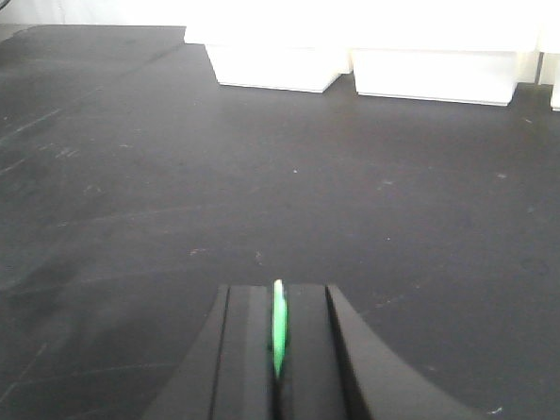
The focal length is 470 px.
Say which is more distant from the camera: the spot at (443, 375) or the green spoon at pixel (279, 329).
the spot at (443, 375)
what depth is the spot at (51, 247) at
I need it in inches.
around 13 in
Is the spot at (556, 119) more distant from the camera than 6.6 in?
yes
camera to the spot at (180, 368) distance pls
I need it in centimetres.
around 8 cm
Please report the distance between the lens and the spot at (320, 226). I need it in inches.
around 12 in
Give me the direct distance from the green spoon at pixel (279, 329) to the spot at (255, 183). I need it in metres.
around 0.26 m
